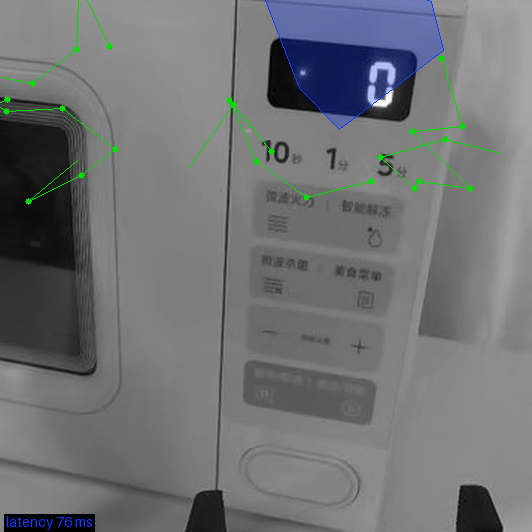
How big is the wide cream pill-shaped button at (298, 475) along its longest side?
Measured end to end, the wide cream pill-shaped button at (298, 475) is approximately 5.7 cm.

